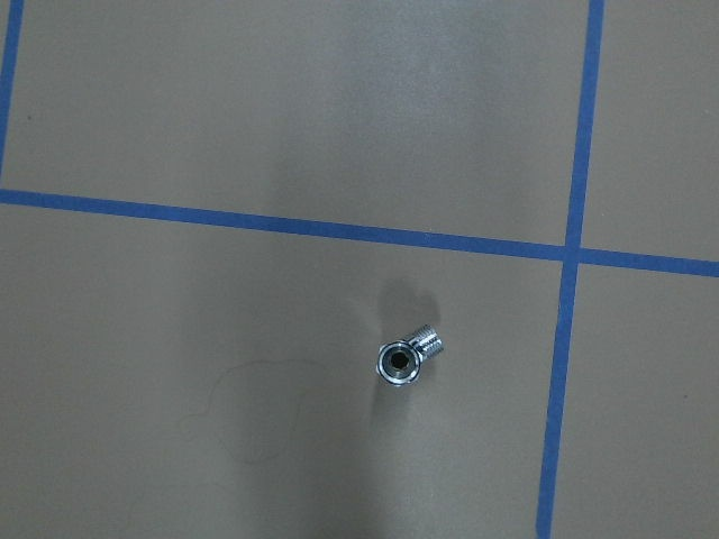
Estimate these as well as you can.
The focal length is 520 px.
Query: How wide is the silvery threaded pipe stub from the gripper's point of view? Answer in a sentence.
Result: From the image, the width of the silvery threaded pipe stub is estimated at 0.021 m.
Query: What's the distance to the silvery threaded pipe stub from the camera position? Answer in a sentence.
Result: The distance from the camera to the silvery threaded pipe stub is 0.302 m.
